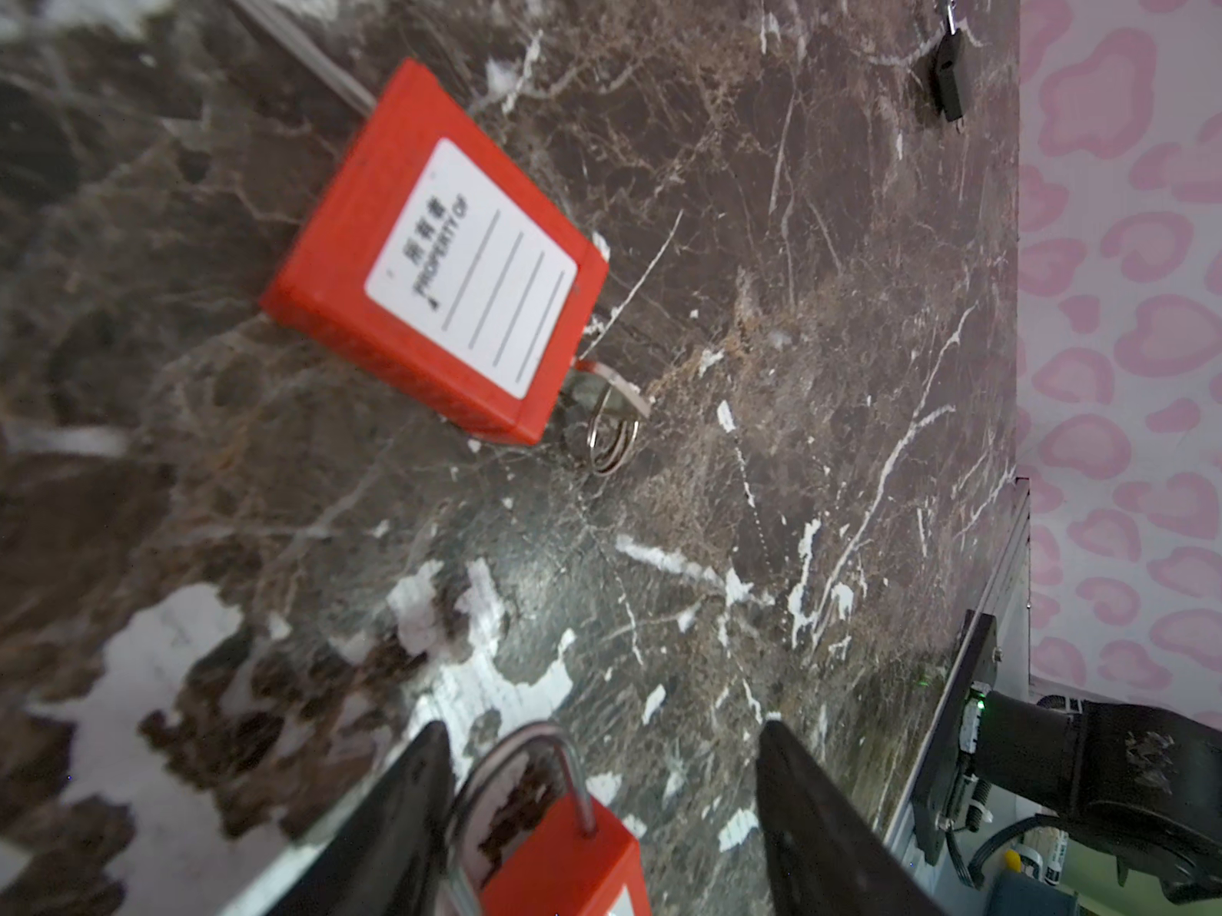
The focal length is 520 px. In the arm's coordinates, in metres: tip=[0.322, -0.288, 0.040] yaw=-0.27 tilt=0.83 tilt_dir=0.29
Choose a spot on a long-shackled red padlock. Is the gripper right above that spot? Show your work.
Long-shackled red padlock: at (572, 872)
Going straight down, the gripper lands at: (501, 688)
Gap right in the image ≈ 0.003 m
Gap up in the image ≈ -0.030 m
Image right, in the arm's axes = (cos(yaw), sin(yaw)) = (cos(-0.27), sin(-0.27)) = (0.964, -0.267)
Image up, in the arm's axes = (-sin(yaw), cos(yaw)) = (0.267, 0.964)
Move = gap right × image right + gap up × image up = 0.003 × (0.964, -0.267) + (-0.030) × (0.267, 0.964) = (-0.005, -0.030) m
Target = tip + move = (0.322, -0.288) + (-0.005, -0.030) = (0.317, -0.318) m
Length of the move = √((-0.005)² + (-0.030)²) = 0.030 m
Lined up (within 0.02 m)? 0.030 ≥ 0.02, so no
